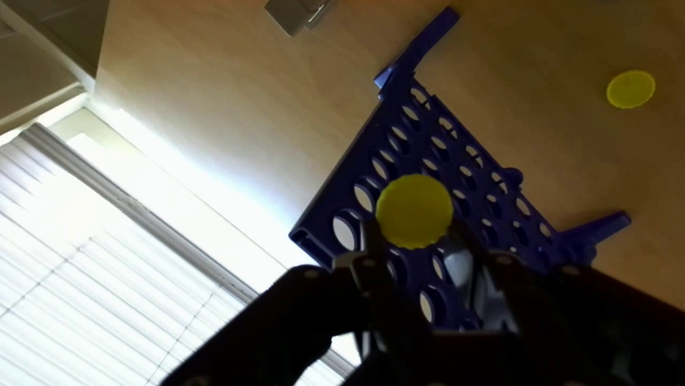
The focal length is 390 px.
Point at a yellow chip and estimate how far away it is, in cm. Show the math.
Location: (415, 209)
Endpoints: (379, 224), (450, 198)
Span in pixels = √((450 - 379)² + (224 - 198)²) = 76 px
Physical span ≈ 3.0 cm
Distance from the camera = focal length × physical span / span in pixels = 390 × 3.0 / 76 = 15.4 cm
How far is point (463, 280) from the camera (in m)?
0.144
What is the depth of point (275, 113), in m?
0.497
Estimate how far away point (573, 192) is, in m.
0.400
